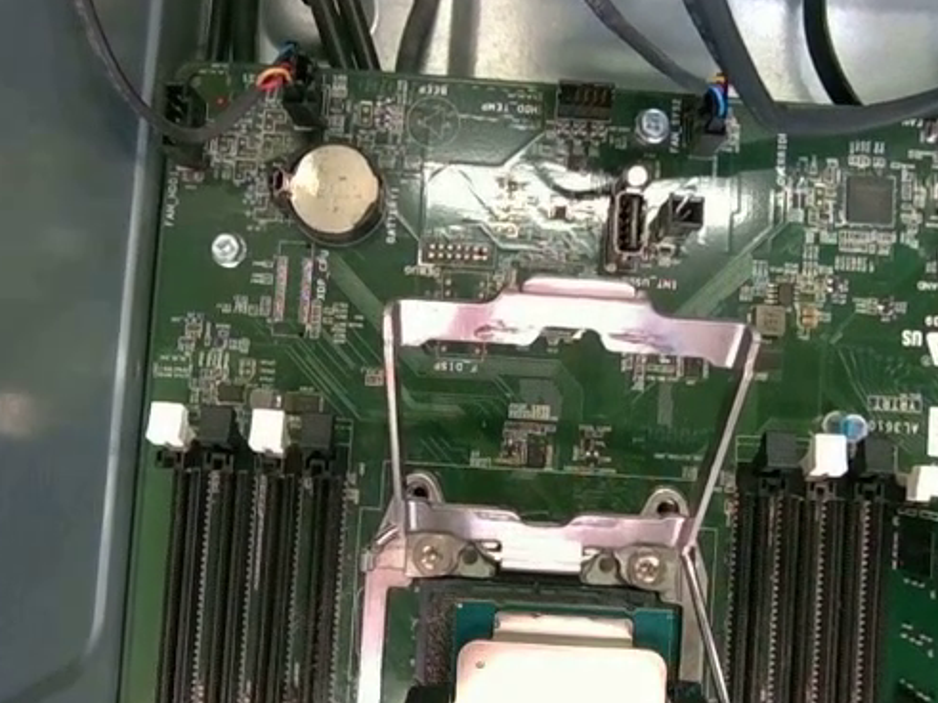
### In the wrist camera's frame, what's the left/right, up/down and forward/back translation from the chip @ (x=868, y=193) to the motherboard @ (x=910, y=535)? Give it in metres. Positive means right and down and forward. Return JSON.
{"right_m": 0.001, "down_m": 0.076, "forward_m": -0.017}

### Is the chip slimmer than 0.03 m? Return JSON.
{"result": true}

